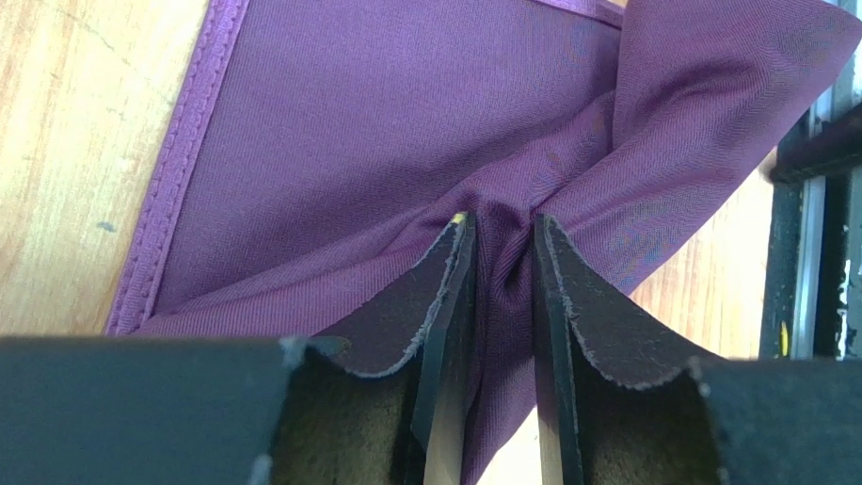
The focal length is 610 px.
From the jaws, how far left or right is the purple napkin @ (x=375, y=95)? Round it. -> left by 3 centimetres
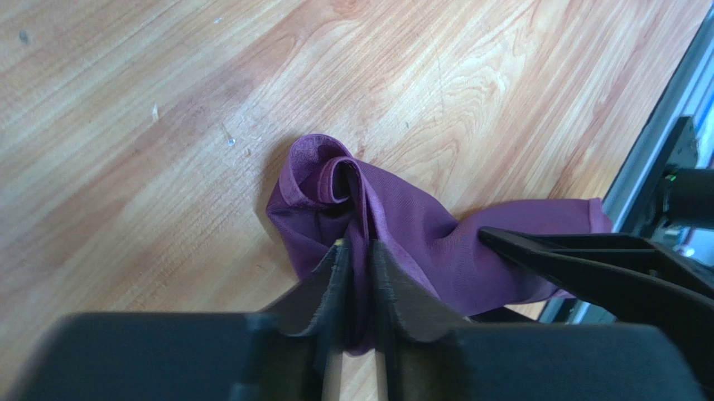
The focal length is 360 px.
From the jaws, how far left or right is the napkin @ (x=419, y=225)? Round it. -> right by 3 centimetres
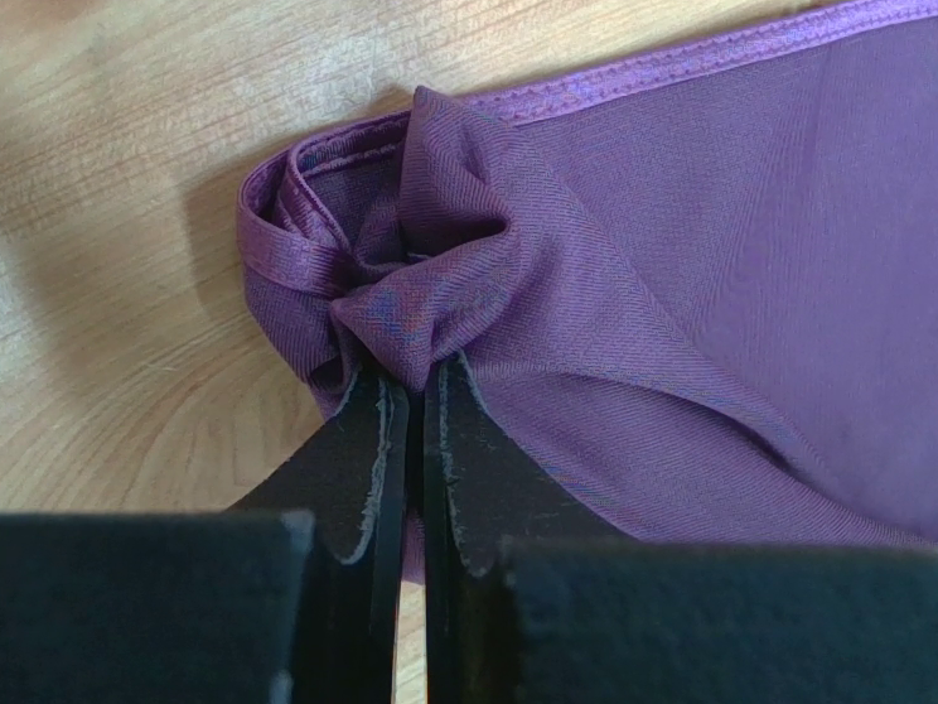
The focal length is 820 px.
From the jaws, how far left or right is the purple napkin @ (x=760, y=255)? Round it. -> right by 8 centimetres
